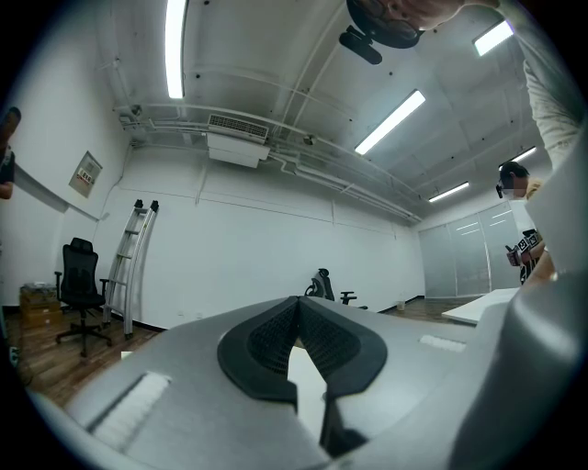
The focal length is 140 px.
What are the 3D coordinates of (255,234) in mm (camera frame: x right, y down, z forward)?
(-3223, -30, 9880)

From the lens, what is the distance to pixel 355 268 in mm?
12486

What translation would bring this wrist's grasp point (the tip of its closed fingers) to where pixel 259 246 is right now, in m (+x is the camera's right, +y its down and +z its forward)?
(-2.919, 0.776, 9.643)

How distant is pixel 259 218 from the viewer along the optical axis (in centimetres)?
1028.8

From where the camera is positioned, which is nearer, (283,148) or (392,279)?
(283,148)

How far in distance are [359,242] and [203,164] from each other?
16043 mm

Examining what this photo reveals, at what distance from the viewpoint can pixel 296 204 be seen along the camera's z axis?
467.92 inches

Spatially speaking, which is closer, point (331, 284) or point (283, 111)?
point (283, 111)

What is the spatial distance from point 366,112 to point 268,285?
48.672 feet

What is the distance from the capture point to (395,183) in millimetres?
14983

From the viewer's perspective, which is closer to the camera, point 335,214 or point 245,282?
point 245,282

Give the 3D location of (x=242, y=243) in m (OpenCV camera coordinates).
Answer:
(-4.062, 0.616, 9.329)

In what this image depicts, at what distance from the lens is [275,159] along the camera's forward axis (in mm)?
10487

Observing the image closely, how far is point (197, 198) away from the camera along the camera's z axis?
875.6 cm

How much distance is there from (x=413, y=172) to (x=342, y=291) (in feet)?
53.212

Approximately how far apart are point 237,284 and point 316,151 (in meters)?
11.923

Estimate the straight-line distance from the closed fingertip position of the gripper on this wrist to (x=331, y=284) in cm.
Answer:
1202.1

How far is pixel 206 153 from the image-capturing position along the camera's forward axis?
31.632ft

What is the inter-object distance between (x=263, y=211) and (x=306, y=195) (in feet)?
14.261

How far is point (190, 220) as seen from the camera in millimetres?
8283

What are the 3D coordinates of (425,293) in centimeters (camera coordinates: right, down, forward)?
(1912.7, 892.1, 1612.0)

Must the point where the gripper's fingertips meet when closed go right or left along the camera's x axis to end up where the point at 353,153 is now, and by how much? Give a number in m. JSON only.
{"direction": "right", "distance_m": 3.931}

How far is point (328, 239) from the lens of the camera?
12.182m

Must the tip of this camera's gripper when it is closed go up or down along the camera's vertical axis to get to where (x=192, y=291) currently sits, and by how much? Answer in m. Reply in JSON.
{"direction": "down", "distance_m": 3.540}

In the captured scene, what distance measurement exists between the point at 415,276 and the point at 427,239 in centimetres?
591.7
